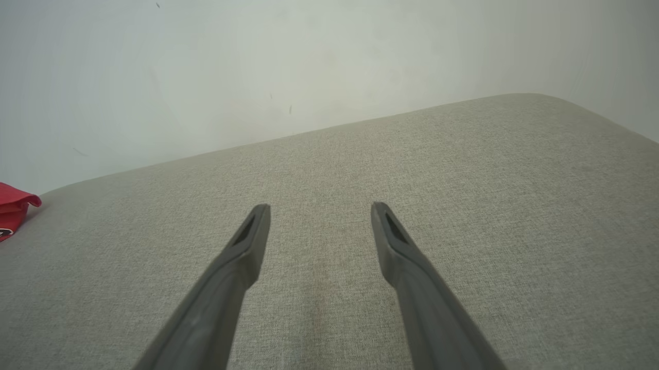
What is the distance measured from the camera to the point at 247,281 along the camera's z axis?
85 mm

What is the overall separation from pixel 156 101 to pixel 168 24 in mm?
161

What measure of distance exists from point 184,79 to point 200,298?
23.48 inches

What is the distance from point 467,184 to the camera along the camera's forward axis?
0.226m

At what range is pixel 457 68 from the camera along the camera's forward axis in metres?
0.493

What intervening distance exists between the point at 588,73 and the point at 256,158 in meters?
0.673

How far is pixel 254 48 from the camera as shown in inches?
18.95

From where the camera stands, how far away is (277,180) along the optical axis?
11.49 inches

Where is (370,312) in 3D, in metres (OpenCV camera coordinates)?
(0.025, 0.069, 0.159)

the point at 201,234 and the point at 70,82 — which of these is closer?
the point at 201,234

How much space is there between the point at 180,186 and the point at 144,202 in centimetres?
4.6

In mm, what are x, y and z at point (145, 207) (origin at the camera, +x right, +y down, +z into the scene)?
(-228, 5, 305)

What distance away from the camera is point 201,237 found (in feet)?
0.788

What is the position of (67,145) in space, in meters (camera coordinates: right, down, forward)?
(-0.665, -0.149, 0.604)

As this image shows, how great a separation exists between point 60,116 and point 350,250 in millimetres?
790

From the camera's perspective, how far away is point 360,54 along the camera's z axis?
485 mm

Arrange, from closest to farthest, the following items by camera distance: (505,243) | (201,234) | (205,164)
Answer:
(505,243) → (201,234) → (205,164)

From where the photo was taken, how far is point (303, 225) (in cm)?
22.4

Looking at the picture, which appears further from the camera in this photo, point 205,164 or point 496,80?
point 496,80

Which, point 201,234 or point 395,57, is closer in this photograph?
point 201,234

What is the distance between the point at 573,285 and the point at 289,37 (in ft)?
1.761

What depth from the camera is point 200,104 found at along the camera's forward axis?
0.545 meters

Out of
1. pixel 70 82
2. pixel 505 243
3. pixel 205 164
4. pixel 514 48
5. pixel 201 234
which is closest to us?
pixel 505 243
